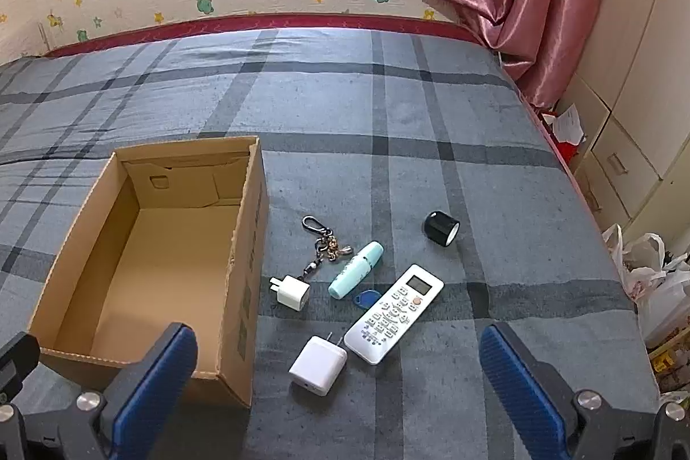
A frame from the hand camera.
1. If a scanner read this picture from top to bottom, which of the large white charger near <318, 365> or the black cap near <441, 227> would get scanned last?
The large white charger.
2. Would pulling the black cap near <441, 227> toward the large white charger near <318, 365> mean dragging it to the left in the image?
Yes.
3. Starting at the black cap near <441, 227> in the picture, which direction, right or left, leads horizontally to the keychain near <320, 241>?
Left.
